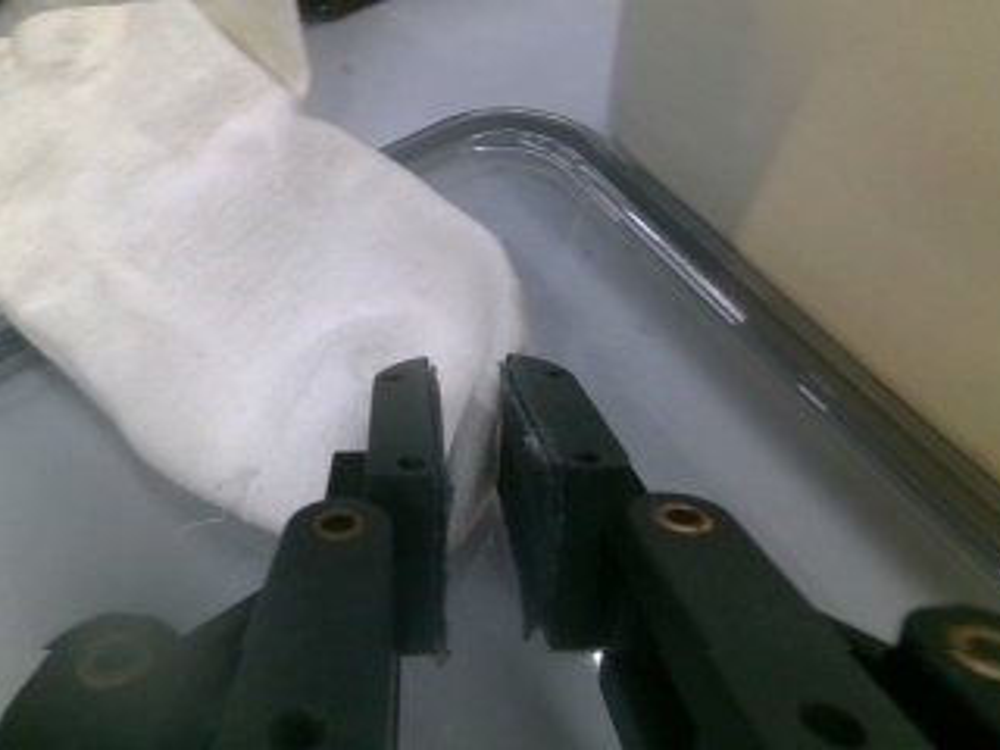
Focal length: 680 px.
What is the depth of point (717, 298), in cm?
14.0
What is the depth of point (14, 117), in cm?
14.3
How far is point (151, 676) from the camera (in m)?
0.054
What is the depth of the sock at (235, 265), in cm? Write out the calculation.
True span ≈ 7.2 cm
Edge pixels: (100, 405), (358, 141)
Span in pixels = √((358 - 100)² + (405 - 141)²) = 369 px
Depth = focal length × true span / span in pixels = 680 × 7.2 / 369 = 13.3 cm
